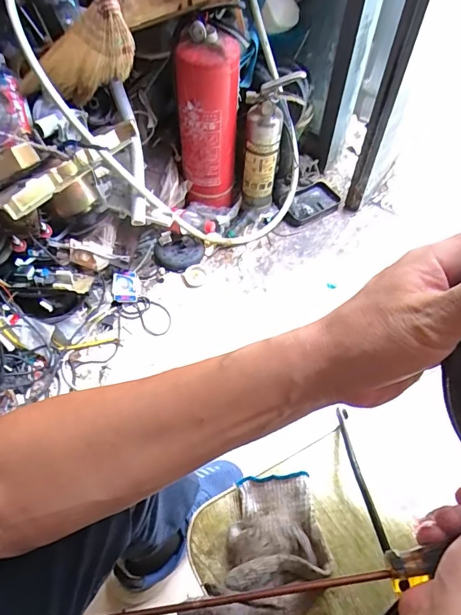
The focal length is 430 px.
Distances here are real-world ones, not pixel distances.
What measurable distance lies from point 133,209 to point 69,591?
2.757 feet

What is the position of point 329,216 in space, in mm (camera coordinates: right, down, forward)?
(289, -264, 1314)

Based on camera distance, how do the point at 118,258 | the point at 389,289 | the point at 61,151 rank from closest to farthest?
the point at 389,289 → the point at 61,151 → the point at 118,258

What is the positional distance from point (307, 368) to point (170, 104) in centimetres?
110.4

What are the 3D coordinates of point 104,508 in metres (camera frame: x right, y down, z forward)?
(-0.083, 0.132, 0.272)

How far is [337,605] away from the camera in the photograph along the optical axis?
335 millimetres

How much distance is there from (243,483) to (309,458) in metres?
0.074

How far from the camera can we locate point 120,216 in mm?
1079

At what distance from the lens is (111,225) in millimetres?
1081

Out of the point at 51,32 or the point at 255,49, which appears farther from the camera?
the point at 255,49

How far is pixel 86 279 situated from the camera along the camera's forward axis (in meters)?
0.949

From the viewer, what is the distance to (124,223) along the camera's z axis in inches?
43.01

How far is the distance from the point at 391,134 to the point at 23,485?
122.5 cm

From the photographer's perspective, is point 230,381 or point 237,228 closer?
point 230,381

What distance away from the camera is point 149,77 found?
3.719ft

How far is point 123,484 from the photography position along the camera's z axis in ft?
0.864

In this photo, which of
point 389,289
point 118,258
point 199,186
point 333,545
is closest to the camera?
point 389,289

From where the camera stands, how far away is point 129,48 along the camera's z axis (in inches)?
37.16

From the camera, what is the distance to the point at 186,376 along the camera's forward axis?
27.1 centimetres

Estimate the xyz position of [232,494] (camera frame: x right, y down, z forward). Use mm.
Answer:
(1, 171, 383)

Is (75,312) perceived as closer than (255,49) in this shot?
Yes

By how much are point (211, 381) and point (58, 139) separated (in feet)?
2.991

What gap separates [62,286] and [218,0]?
2.282 feet
